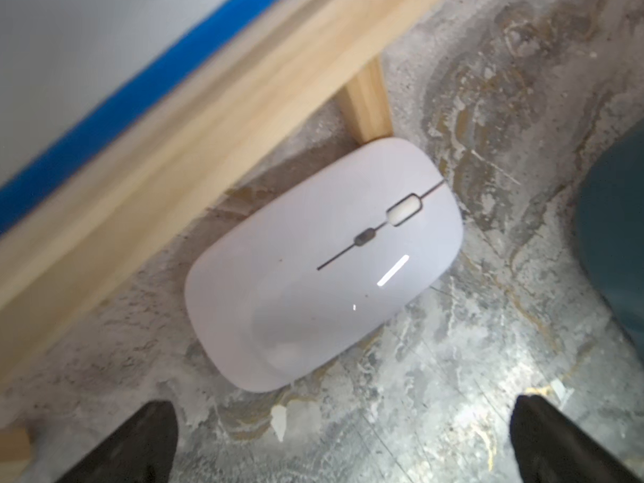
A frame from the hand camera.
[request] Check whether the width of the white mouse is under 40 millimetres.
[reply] No
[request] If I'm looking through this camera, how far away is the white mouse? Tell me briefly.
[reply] Roughly 123 millimetres.
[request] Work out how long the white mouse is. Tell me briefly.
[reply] It comes to about 104 millimetres.
